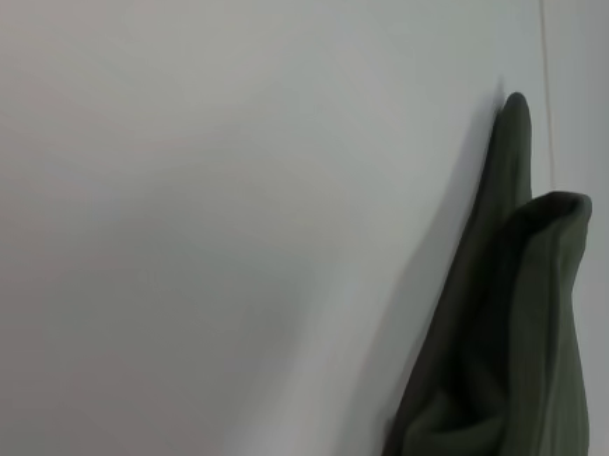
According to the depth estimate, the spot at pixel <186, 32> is 13.2 centimeters from the camera.
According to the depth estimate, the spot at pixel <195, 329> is 13.5 centimeters from the camera.
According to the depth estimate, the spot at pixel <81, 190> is 11.0 centimeters from the camera.
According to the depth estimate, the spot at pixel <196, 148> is 13.5 centimeters from the camera.
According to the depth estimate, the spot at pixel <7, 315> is 9.9 centimeters from the camera.
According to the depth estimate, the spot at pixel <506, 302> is 26.2 centimeters from the camera.
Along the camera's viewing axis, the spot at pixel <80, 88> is 11.0 centimeters out.
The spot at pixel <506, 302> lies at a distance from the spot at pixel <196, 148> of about 15.4 centimeters.
